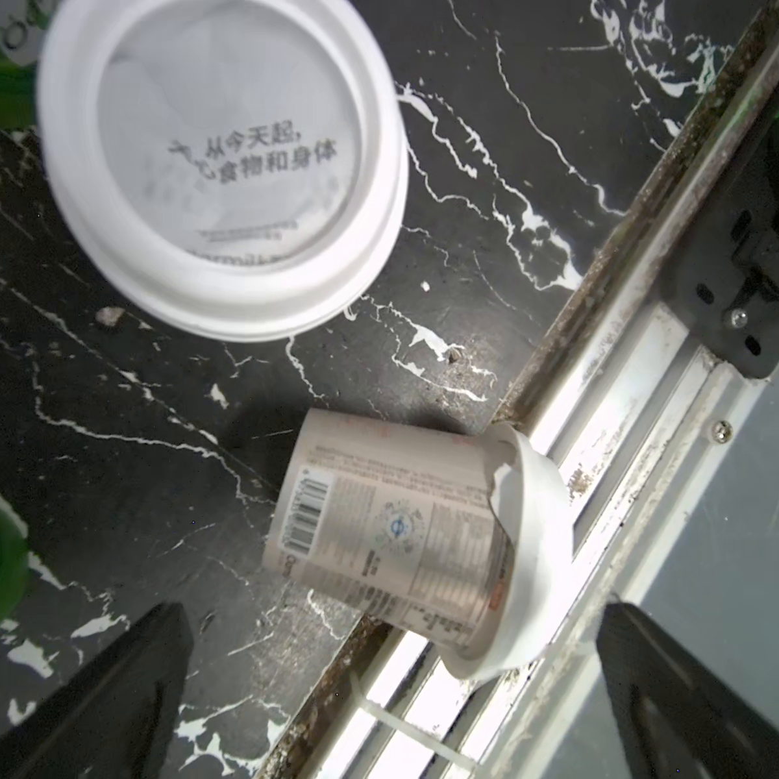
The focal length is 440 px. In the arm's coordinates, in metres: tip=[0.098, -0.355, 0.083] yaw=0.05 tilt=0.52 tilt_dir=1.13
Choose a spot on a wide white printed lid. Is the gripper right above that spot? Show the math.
Wide white printed lid: pixel (222, 123)
Spot straight below the gripper: (377, 582)
Error right in the picture ≈ -0.035 m
Error up in the picture ≈ 0.099 m
Picture right, in the arm's axes = (cos(yaw), sin(yaw)) = (cos(0.05), sin(0.05)) = (0.999, 0.050)
Picture up, in the arm's axes = (-sin(yaw), cos(yaw)) = (-0.050, 0.999)
Move = error right · picture right + error up · picture up = -0.035 · (0.999, 0.050) + 0.099 · (-0.050, 0.999) = (-0.040, 0.097) m
Goal = tip + move = (0.098, -0.355) + (-0.040, 0.097) = (0.058, -0.258) m
Distance to move = √((-0.040)² + 0.097²) = 0.105 m
Lined up (within 0.02 m)? 0.105 ≥ 0.02, so no
